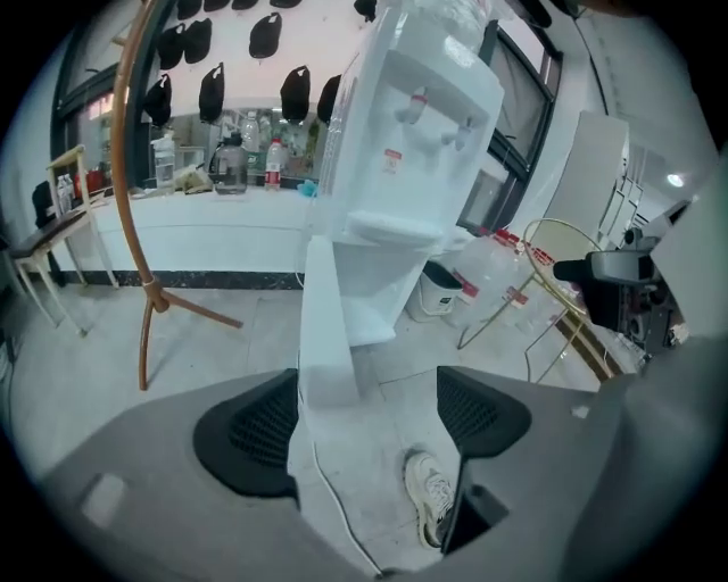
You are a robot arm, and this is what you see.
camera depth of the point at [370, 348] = 24.6 in
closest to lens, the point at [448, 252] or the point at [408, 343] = the point at [408, 343]
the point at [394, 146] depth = 10.2 in
